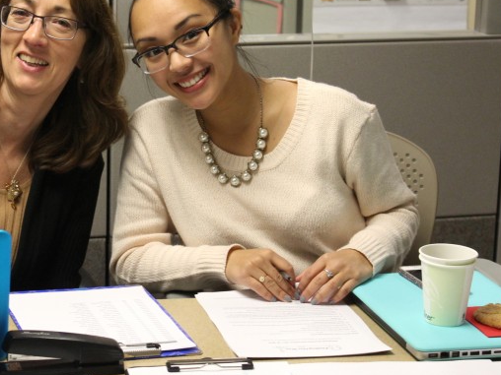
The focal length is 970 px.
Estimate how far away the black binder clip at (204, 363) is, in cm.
146.2
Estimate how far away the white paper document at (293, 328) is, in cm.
161.4
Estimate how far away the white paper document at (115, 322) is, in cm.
162.8
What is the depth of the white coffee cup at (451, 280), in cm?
156.1
